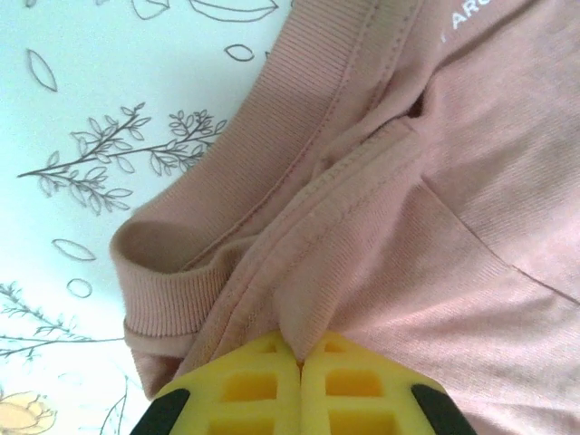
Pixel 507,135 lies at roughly 9.3 cm from the camera.
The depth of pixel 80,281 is 9.8 cm.
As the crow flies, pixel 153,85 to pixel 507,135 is 9.2 cm.
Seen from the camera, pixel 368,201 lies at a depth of 8.4 cm.
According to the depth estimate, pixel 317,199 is 8.1 cm from the camera.
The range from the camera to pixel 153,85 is 8.6 cm.
